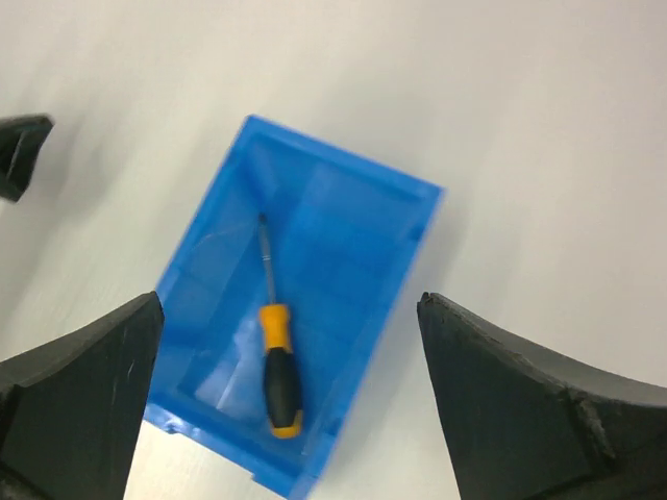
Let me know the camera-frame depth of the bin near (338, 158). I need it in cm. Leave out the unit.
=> 31.3
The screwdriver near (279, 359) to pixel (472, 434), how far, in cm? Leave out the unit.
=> 26.5
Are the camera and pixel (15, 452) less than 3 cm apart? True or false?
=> false
